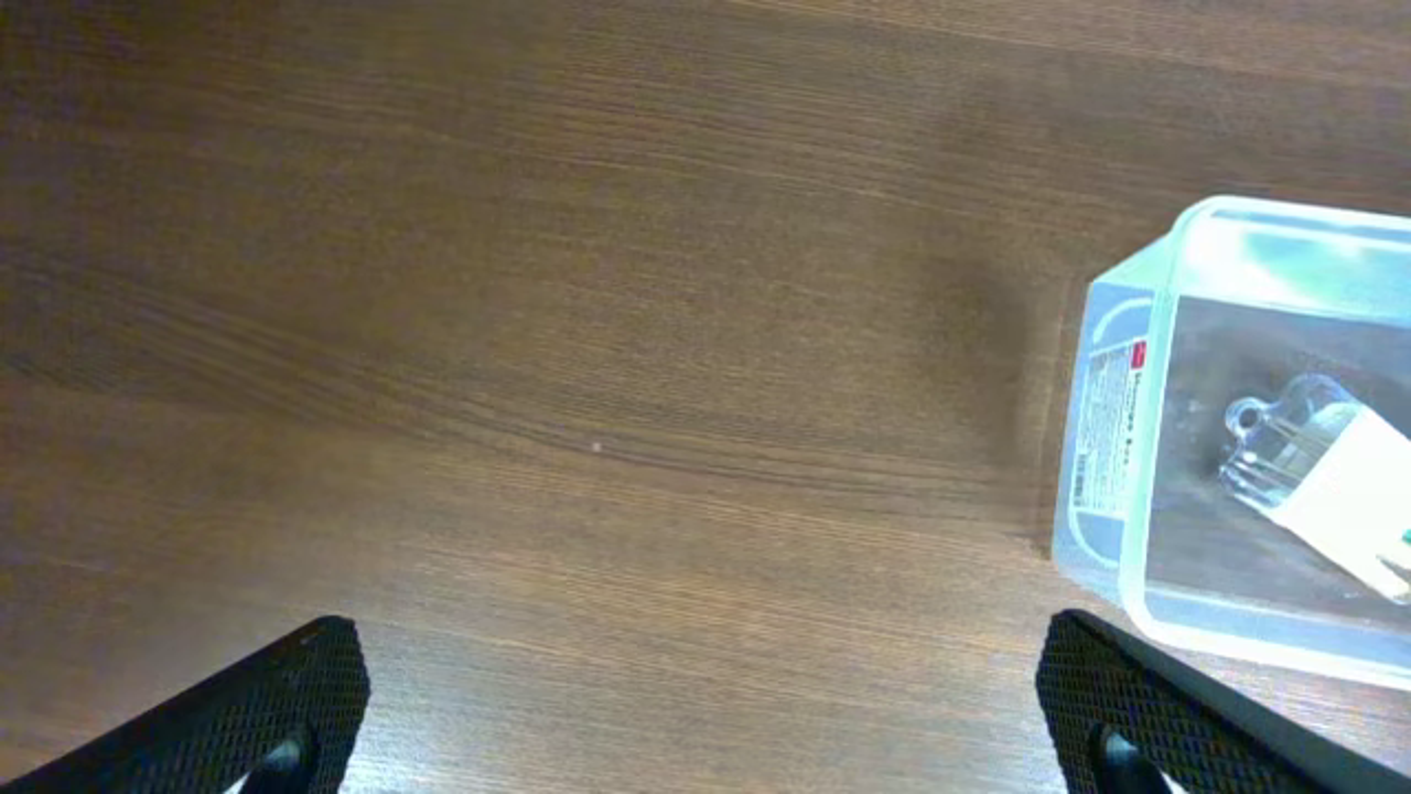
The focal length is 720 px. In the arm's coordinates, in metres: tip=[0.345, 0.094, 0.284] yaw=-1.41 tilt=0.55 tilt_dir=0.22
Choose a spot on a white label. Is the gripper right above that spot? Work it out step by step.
White label: pixel (1114, 365)
Going straight down, the gripper lands at: (726, 511)
Offset right in the image ≈ 0.181 m
Offset up in the image ≈ 0.072 m
Image right, in the arm's axes = (cos(yaw), sin(yaw)) = (cos(-1.41), sin(-1.41)) = (0.160, -0.987)
Image up, in the arm's axes = (-sin(yaw), cos(yaw)) = (0.987, 0.160)
Move = offset right × image right + offset up × image up = 0.181 × (0.160, -0.987) + 0.072 × (0.987, 0.160) = (0.100, -0.167) m
Goal = tip + move = (0.345, 0.094) + (0.100, -0.167) = (0.445, -0.073) m
Distance to move = √(0.100² + (-0.167)²) = 0.195 m
Lined up (within 0.02 m)? 0.195 ≥ 0.02, so no
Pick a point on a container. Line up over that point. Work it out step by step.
Container: pixel (1242, 373)
Going straight down, the gripper lands at: (726, 511)
Offset right in the image ≈ 0.279 m
Offset up in the image ≈ 0.075 m
Image right, in the arm's axes = (cos(yaw), sin(yaw)) = (cos(-1.41), sin(-1.41)) = (0.160, -0.987)
Image up, in the arm's axes = (-sin(yaw), cos(yaw)) = (0.987, 0.160)
Move = offset right × image right + offset up × image up = 0.279 × (0.160, -0.987) + 0.075 × (0.987, 0.160) = (0.119, -0.263) m
Goal = tip + move = (0.345, 0.094) + (0.119, -0.263) = (0.464, -0.169) m
Distance to move = √(0.119² + (-0.263)²) = 0.289 m
Lined up before moving (within 0.02 m)? 0.289 ≥ 0.02, so no
